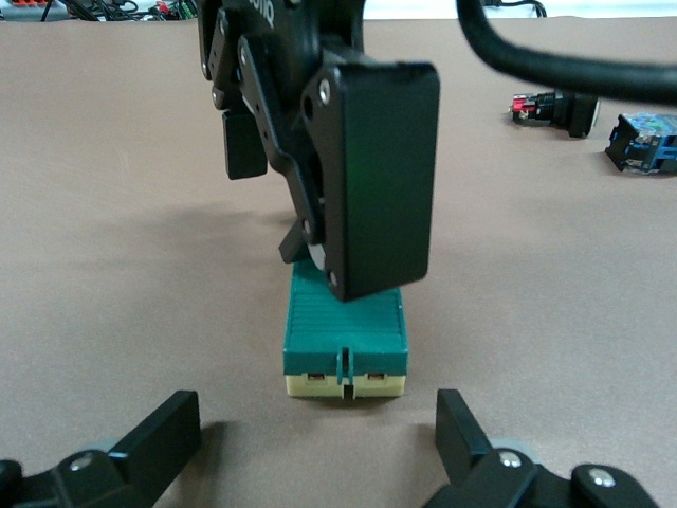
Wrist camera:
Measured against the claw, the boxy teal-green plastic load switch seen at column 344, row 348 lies right.
